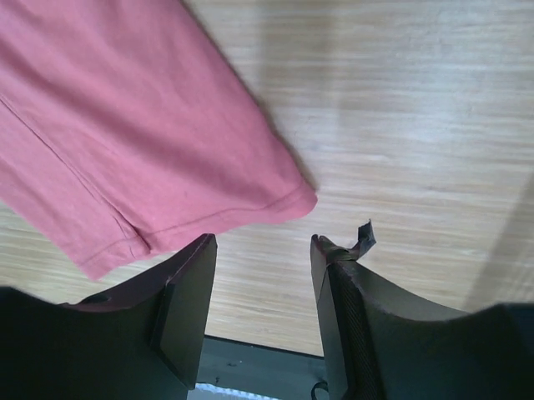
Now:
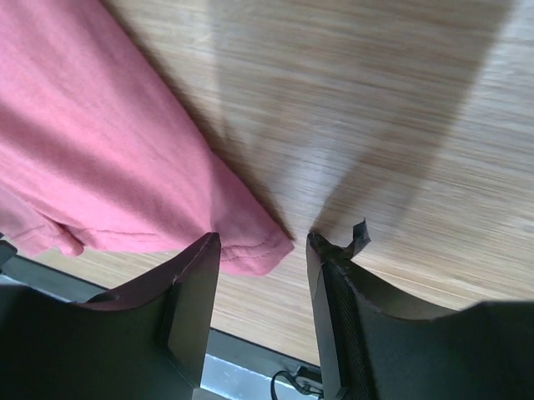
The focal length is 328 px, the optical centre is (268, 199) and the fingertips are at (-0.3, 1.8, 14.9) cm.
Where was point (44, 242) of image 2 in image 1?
[111, 263]
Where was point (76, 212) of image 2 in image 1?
[150, 214]
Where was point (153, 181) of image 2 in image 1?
[222, 157]
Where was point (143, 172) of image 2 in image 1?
[216, 151]
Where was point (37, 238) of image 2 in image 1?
[104, 260]
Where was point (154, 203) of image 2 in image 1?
[220, 178]
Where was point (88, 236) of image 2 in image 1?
[154, 239]
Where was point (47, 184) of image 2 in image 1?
[136, 186]
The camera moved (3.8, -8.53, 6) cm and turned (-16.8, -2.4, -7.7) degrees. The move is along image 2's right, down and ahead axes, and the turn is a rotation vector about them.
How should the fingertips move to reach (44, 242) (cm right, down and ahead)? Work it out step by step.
In image 1: (111, 263)
Lens distortion: small
Without the rotation = (111, 263) rotated by (16.8, 2.4, 7.7) degrees = (128, 146)
Shift in y = 146 - 242 = -96 px
Pixels from centre = 146 - 199 = -53 px
Depth = (focal length × move down - pixels from centre × move ahead) / shift = (328 × (-8.53) - (-53) × 6) / (-96) = (-2797.84 - (-318)) / (-96) = -2479.84 / (-96) = 25.8 cm
Right of the camera ≈ -17.8 cm
Down from the camera ≈ 3.5 cm
Offset = (right, down, depth) - fingertips = (-17.8, 3.5, 25.8) - (-0.3, 1.8, 14.9) = (-17.5, 1.7, 10.9) cm
Would closing now pinch that exact spot? no
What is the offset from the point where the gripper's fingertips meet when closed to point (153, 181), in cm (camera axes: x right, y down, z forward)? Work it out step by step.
In image 1: (222, 157)
Lens distortion: small
Without the rotation = (222, 157) rotated by (16.8, 2.4, 7.7) degrees = (246, 47)
Shift in y = 47 - 181 = -134 px
Pixels from centre = 47 - 199 = -152 px
Depth = (focal length × move down - pixels from centre × move ahead) / shift = (328 × (-8.53) - (-152) × 6) / (-134) = (-2797.84 - (-912)) / (-134) = -1885.84 / (-134) = 14.1 cm
Right of the camera = (x - centre x) × depth / focal length = (153 - 268) × 14.1 / 328 = -4.9 cm
Down from the camera = (y - centre y) × depth / focal length = (181 - 199) × 14.1 / 328 = -0.8 cm
Offset = (right, down, depth) - fingertips = (-4.9, -0.8, 14.1) - (-0.3, 1.8, 14.9) = (-4.6, -2.6, -0.8) cm
Would closing now pinch that exact spot? no
